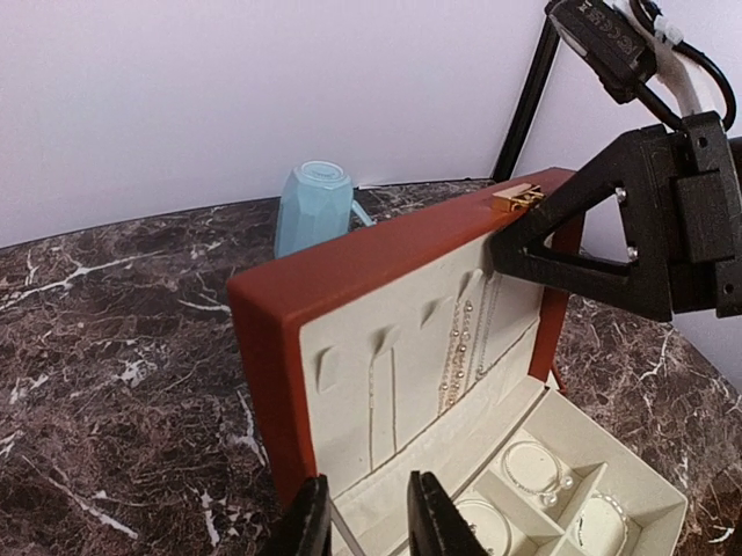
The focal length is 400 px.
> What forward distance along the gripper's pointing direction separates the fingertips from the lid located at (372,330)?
About 4.1 centimeters
